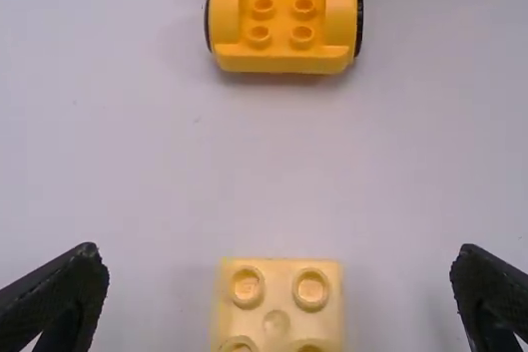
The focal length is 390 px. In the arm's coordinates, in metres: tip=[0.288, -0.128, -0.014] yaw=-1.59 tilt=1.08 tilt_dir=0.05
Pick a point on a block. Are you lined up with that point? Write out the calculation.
Block: at (281, 320)
Spot straight below the gripper: (280, 273)
Gap right in the image ≈ 0.000 m
Gap up in the image ≈ -0.010 m
Image right, in the arm's axes = (cos(yaw), sin(yaw)) = (cos(-1.59), sin(-1.59)) = (-0.019, -1.000)
Image up, in the arm's axes = (-sin(yaw), cos(yaw)) = (1.000, -0.019)
Move = gap right × image right + gap up × image up = 0.000 × (-0.019, -1.000) + (-0.010) × (1.000, -0.019) = (-0.010, 0.000) m
Goal = tip + move = (0.288, -0.128) + (-0.010, 0.000) = (0.278, -0.128) m
Length of the move = √((-0.010)² + 0.000²) = 0.010 m
Lined up (within 0.02 m)? 0.010 < 0.02, so yes
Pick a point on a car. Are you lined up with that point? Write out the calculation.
Car: at (285, 51)
Spot straight below the gripper: (280, 273)
Gap right in the image ≈ 0.002 m
Gap up in the image ≈ 0.080 m
Image right, in the arm's axes = (cos(yaw), sin(yaw)) = (cos(-1.59), sin(-1.59)) = (-0.019, -1.000)
Image up, in the arm's axes = (-sin(yaw), cos(yaw)) = (1.000, -0.019)
Move = gap right × image right + gap up × image up = 0.002 × (-0.019, -1.000) + 0.080 × (1.000, -0.019) = (0.080, -0.004) m
Goal = tip + move = (0.288, -0.128) + (0.080, -0.004) = (0.368, -0.132) m
Length of the move = √(0.080² + (-0.004)²) = 0.080 m
Lined up (within 0.02 m)? 0.080 ≥ 0.02, so no
